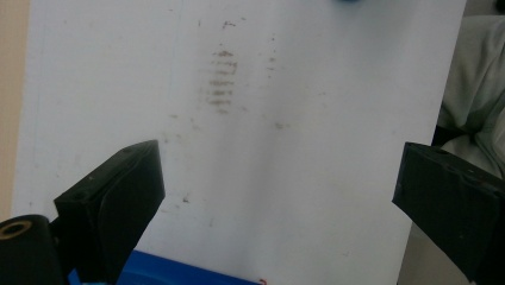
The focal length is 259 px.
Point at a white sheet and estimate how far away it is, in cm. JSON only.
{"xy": [298, 178], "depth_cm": 29.0}
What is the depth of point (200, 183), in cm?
30.7
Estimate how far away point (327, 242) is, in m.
0.289
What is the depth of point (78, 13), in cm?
31.8
